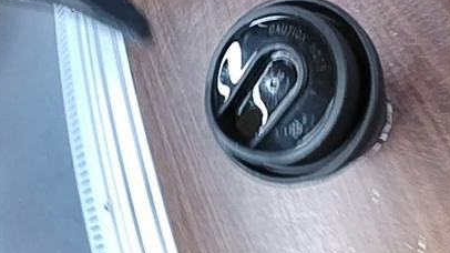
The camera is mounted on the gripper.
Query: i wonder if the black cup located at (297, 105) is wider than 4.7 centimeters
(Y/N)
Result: Y
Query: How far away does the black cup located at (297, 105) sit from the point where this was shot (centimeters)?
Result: Around 15.1 centimeters
